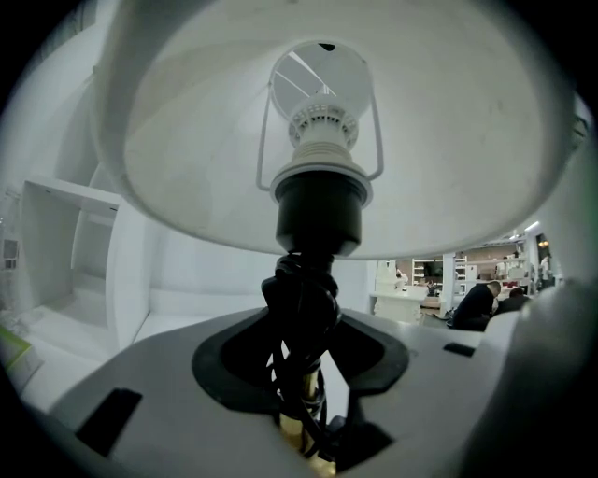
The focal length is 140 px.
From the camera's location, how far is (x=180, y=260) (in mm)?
341

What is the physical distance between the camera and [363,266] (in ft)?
3.407

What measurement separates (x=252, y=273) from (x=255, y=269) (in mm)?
17

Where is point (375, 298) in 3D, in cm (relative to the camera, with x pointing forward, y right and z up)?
(115.0, 69.7, -54.6)

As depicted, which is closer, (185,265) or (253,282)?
(185,265)

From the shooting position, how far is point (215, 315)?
1.217 feet

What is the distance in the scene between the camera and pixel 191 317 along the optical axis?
12.63 inches

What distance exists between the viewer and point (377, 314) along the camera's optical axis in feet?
3.559

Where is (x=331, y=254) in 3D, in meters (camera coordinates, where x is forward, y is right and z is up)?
(0.087, 0.020, -0.010)

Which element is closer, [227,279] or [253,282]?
[227,279]

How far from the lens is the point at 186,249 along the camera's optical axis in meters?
0.354

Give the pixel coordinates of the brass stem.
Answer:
[298,425]

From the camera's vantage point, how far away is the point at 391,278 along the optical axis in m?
1.316

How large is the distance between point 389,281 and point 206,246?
146.9cm

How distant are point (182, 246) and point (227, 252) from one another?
0.141 m

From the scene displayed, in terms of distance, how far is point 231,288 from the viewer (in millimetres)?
431

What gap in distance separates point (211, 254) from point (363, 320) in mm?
453
